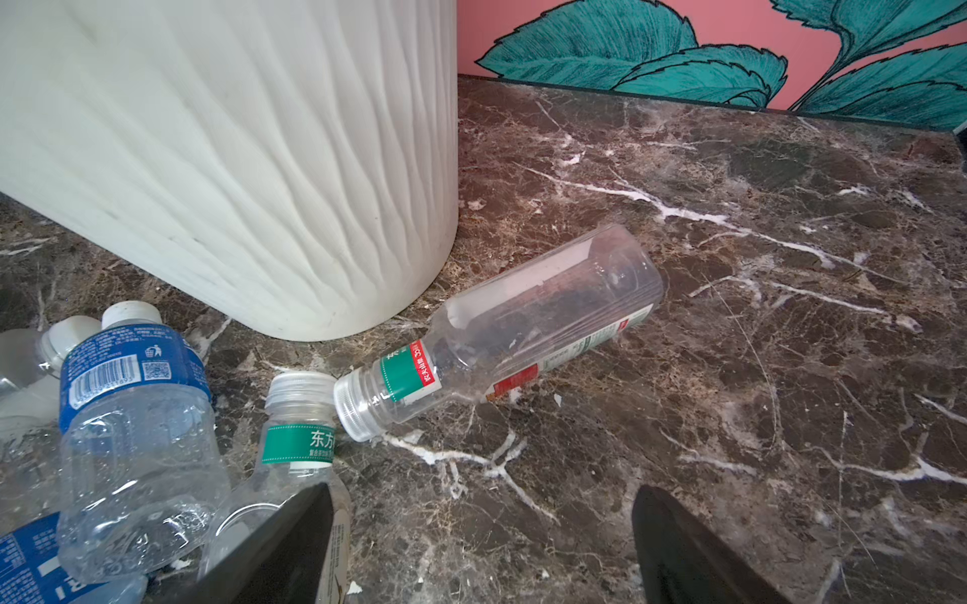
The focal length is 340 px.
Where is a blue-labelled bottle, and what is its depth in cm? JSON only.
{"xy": [146, 476], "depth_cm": 15.9}
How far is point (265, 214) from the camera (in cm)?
13.8
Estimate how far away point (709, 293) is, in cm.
26.9
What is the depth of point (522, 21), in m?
0.367
